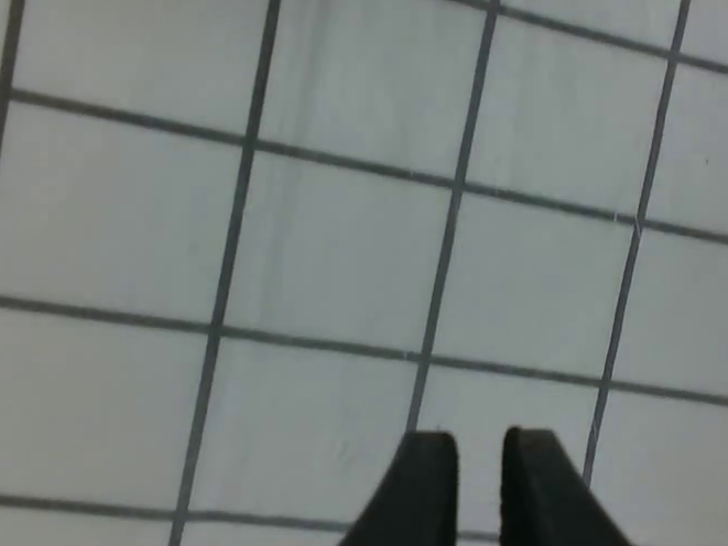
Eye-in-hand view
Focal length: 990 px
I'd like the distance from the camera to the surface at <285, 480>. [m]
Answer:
0.230 m
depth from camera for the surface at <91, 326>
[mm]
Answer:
217 mm
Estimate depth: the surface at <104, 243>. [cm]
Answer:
21.5 cm
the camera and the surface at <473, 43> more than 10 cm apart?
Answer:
yes
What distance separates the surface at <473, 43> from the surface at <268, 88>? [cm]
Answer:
4.9 cm
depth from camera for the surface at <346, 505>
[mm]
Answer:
235 mm
